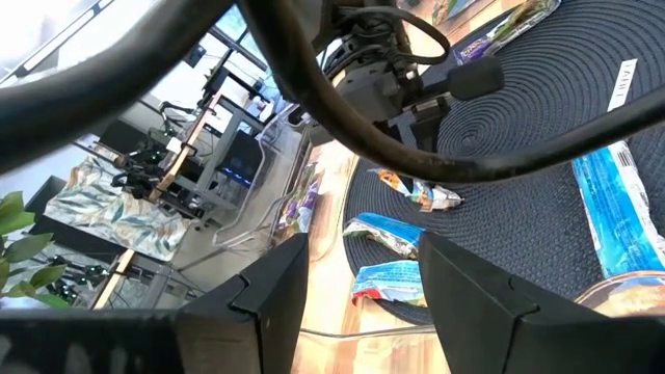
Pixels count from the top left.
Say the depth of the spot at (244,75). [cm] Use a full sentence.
The distance between the lens and the spot at (244,75) is 391.5 cm.

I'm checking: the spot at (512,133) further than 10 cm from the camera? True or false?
true

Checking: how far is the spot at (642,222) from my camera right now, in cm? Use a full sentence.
Relative to the camera, the spot at (642,222) sits at a depth of 19.2 cm.

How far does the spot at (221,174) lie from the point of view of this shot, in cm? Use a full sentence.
The estimated depth of the spot at (221,174) from the camera is 356.5 cm.

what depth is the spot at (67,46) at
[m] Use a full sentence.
From the lens, the spot at (67,46) is about 3.499 m away.

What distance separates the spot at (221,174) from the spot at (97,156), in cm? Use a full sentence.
The actual distance between the spot at (221,174) and the spot at (97,156) is close to 125.5 cm.

